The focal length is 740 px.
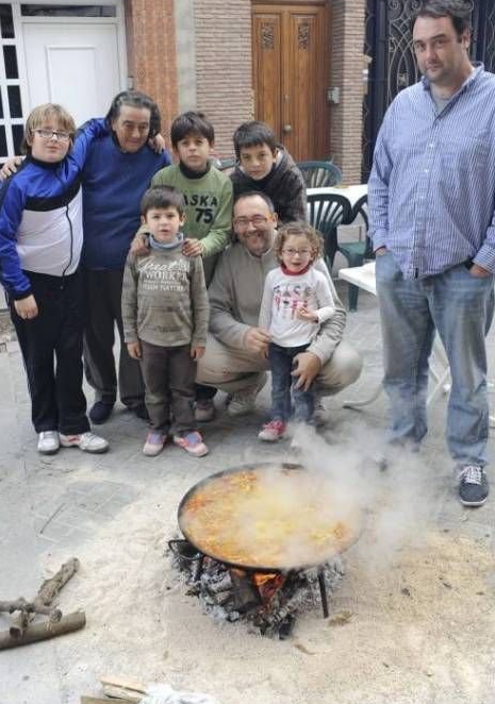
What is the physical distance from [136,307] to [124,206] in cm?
61

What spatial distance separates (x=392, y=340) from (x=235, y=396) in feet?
4.47

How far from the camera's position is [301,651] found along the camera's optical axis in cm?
288

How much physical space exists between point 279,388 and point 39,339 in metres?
1.41

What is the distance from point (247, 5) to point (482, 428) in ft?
24.3

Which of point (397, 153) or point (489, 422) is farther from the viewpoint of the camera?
point (489, 422)

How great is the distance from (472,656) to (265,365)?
7.18 ft

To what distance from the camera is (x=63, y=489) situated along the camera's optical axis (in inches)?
162

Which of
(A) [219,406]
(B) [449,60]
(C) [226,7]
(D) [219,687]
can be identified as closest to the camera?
(D) [219,687]

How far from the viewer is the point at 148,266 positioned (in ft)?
13.4

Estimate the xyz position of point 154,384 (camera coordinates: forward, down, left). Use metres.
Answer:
(4.34, 0.19, 0.54)

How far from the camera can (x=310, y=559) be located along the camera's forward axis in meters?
2.83

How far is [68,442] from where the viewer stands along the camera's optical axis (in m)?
4.54

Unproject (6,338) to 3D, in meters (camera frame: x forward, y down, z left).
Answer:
(6.52, -0.12, 2.10)

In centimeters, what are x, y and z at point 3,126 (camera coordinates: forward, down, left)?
(889, -271, 292)

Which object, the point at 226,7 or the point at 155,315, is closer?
the point at 155,315

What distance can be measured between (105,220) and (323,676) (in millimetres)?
2735

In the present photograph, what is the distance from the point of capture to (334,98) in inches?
410

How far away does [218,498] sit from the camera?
331cm

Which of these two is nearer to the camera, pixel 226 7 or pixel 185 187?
pixel 185 187

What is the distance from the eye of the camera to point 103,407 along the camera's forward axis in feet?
16.0

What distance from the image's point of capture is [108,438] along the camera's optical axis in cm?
469

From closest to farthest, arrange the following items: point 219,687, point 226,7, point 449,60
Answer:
point 219,687 < point 449,60 < point 226,7
